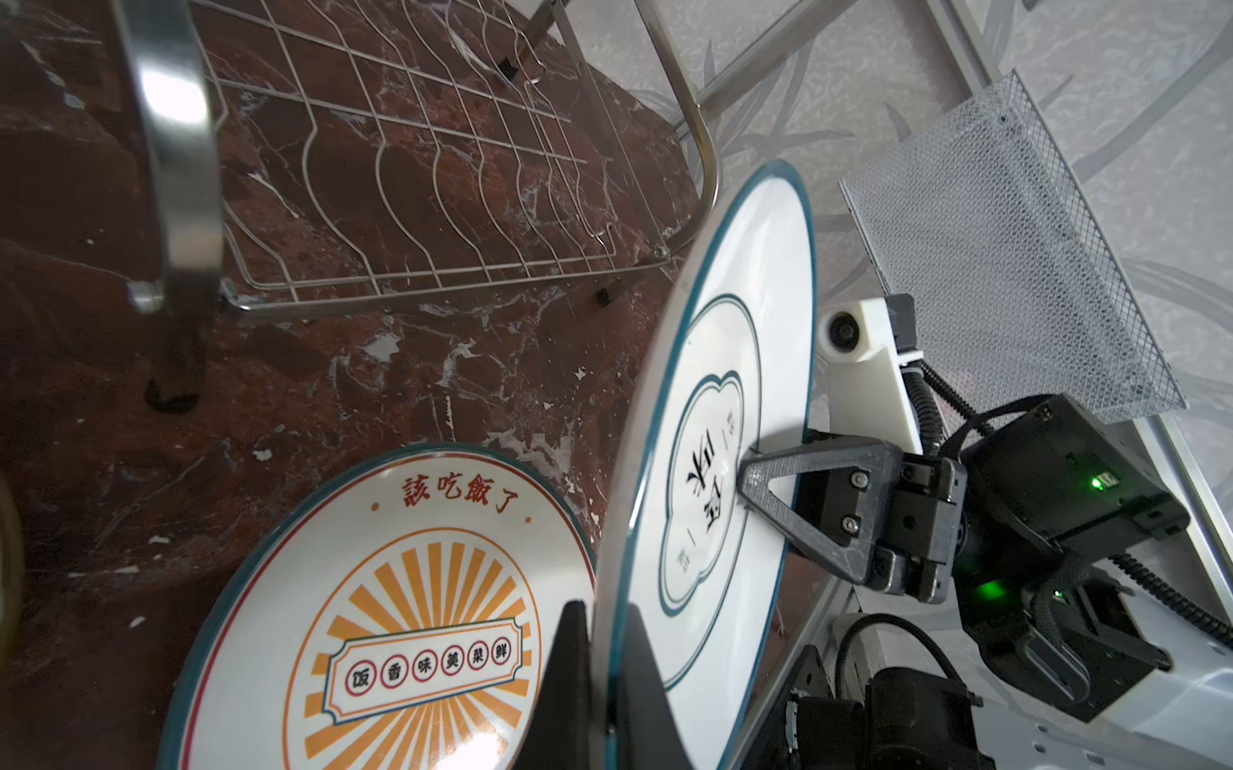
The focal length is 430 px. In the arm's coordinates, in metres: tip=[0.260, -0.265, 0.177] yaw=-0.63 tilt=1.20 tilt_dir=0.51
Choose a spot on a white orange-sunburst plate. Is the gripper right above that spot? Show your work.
White orange-sunburst plate: pixel (374, 640)
Going straight down, the gripper lands at: (336, 650)
Error right in the image ~ 0.014 m
Error up in the image ~ 0.004 m
Image right, in the arm's axes = (cos(yaw), sin(yaw)) = (cos(-0.63), sin(-0.63)) = (0.808, -0.589)
Image up, in the arm's axes = (-sin(yaw), cos(yaw)) = (0.589, 0.808)
Move = error right * image right + error up * image up = 0.014 * (0.808, -0.589) + 0.004 * (0.589, 0.808) = (0.014, -0.005) m
New position = tip + move = (0.260, -0.265) + (0.014, -0.005) = (0.274, -0.270) m
Length of the move = sqrt(0.014**2 + (-0.005)**2) = 0.015 m
Lined up (within 0.02 m)? 0.015 < 0.02, so yes
